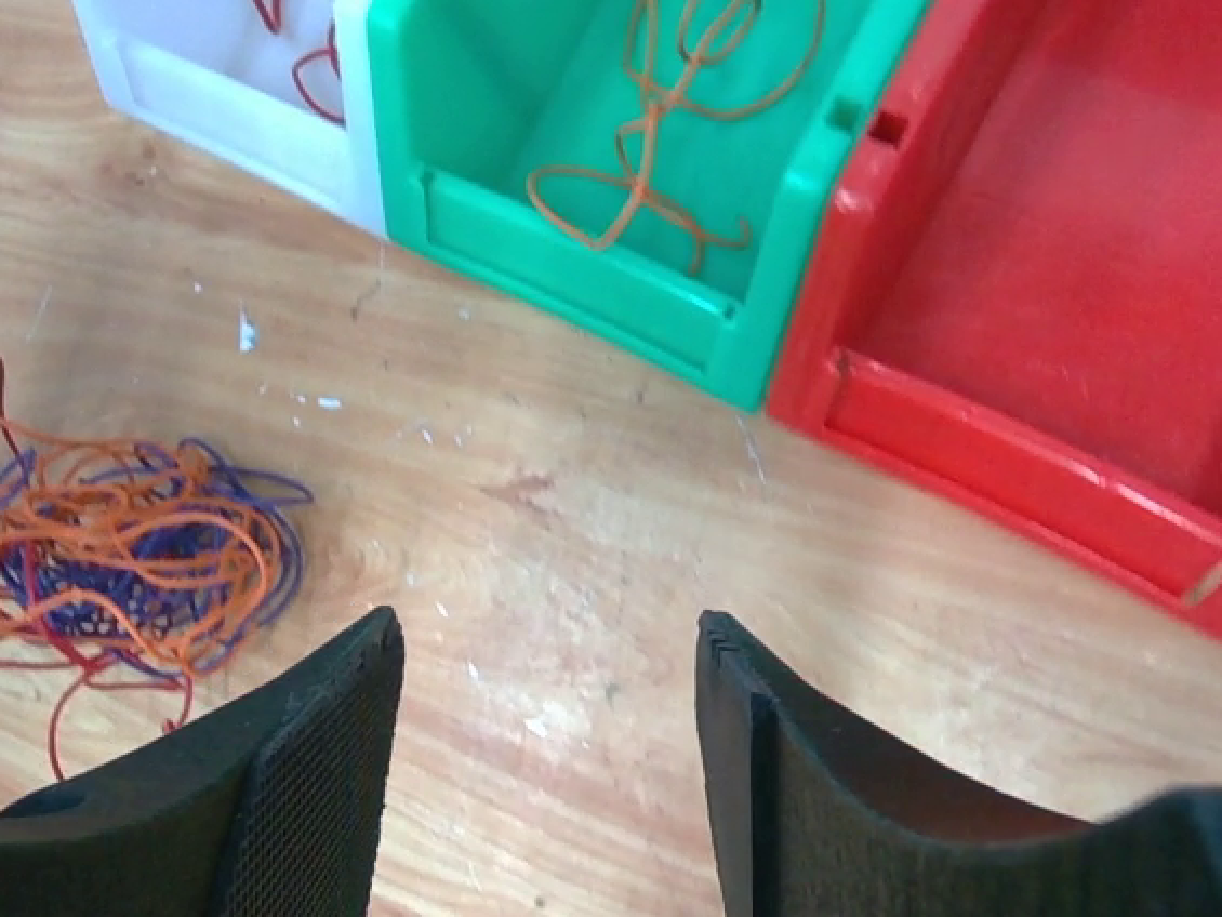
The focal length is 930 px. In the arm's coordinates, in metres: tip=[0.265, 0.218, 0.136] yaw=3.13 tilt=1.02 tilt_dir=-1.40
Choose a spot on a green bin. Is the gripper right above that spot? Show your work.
Green bin: pixel (632, 154)
Going straight down, the gripper lands at: (689, 636)
Gap right in the picture ≈ -0.015 m
Gap up in the picture ≈ 0.146 m
Picture right, in the arm's axes = (cos(yaw), sin(yaw)) = (cos(3.13), sin(3.13)) = (-1.000, 0.012)
Picture up, in the arm's axes = (-sin(yaw), cos(yaw)) = (-0.012, -1.000)
Move = gap right * picture right + gap up * picture up = -0.015 * (-1.000, 0.012) + 0.146 * (-0.012, -1.000) = (0.013, -0.146) m
Goal = tip + move = (0.265, 0.218) + (0.013, -0.146) = (0.278, 0.072) m
Distance to move = sqrt(0.013^2 + (-0.146)^2) = 0.147 m
Lined up (within 0.02 m)? 0.147 >= 0.02, so no
